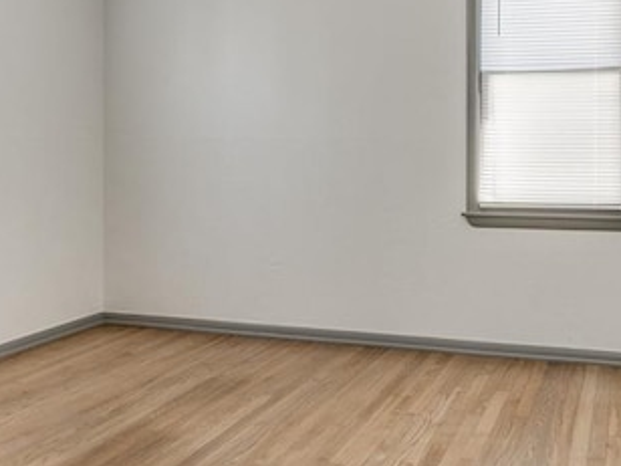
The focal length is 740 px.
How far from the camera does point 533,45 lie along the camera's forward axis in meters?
3.72

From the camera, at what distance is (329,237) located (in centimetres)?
425

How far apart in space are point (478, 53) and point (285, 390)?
195 centimetres

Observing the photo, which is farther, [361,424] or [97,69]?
[97,69]

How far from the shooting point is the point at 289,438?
116 inches

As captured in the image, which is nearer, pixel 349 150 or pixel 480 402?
pixel 480 402

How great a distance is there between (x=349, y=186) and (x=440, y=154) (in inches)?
21.6

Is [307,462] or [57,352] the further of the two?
[57,352]

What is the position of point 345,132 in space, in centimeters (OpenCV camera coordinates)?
(20, -57, 414)

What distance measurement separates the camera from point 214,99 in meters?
4.43

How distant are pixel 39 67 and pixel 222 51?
1.00 meters

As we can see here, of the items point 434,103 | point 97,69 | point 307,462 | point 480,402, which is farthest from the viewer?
point 97,69

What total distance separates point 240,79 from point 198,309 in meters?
1.39

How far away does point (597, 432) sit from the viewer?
2.89 meters

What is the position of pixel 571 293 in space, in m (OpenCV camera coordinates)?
(1.34, 0.31, 3.78)

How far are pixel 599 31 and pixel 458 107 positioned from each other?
2.70 feet

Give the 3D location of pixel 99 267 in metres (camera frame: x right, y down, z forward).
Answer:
(-1.29, 0.19, 4.82)

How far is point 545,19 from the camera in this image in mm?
3675

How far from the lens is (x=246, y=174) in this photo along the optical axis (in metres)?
4.40

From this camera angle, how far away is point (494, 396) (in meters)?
3.33

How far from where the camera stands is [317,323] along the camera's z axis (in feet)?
14.2

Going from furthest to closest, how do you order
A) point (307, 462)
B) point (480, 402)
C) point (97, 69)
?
point (97, 69), point (480, 402), point (307, 462)

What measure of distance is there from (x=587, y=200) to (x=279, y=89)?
71.6 inches
